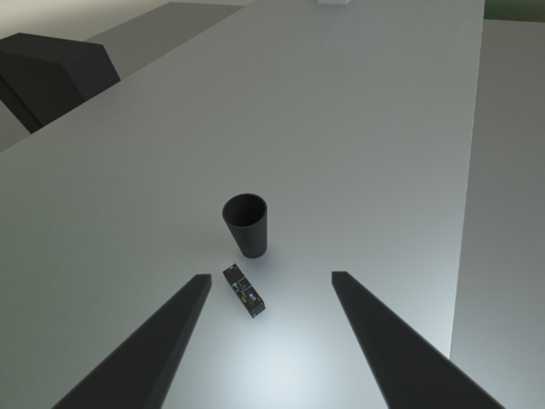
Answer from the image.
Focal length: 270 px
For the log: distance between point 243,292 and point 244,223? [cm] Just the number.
11.6
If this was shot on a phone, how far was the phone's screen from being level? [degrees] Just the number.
41
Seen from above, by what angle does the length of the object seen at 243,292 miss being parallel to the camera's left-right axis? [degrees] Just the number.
53
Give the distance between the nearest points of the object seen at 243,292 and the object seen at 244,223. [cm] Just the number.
2.6
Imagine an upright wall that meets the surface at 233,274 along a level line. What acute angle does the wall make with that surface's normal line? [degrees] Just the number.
0
